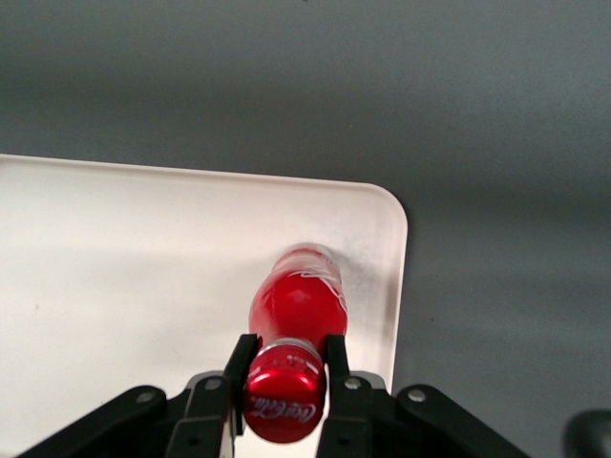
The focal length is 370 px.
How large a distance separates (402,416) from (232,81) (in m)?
0.285

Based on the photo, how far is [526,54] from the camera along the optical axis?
0.294 m

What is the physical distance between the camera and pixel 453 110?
297 mm

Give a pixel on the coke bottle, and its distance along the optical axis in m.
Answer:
[298, 302], 0.165 m

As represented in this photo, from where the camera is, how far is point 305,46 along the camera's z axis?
0.303 metres

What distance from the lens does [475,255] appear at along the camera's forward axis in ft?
0.978

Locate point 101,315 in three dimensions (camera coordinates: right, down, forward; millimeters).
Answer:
(-178, 74, 313)

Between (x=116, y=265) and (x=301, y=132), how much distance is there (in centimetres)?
19.3

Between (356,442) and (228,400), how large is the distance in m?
0.043

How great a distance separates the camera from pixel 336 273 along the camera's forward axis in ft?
0.849

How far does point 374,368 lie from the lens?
30.2cm

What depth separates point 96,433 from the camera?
0.087 meters

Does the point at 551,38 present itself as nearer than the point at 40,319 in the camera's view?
Yes

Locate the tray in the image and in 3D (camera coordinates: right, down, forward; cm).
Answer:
(125, 248), at (-15.7, 1.6, 31.1)

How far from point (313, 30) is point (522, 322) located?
29.5 centimetres

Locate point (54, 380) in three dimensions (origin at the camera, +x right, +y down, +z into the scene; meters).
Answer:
(-0.221, 0.131, 0.316)

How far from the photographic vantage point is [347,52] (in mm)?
301
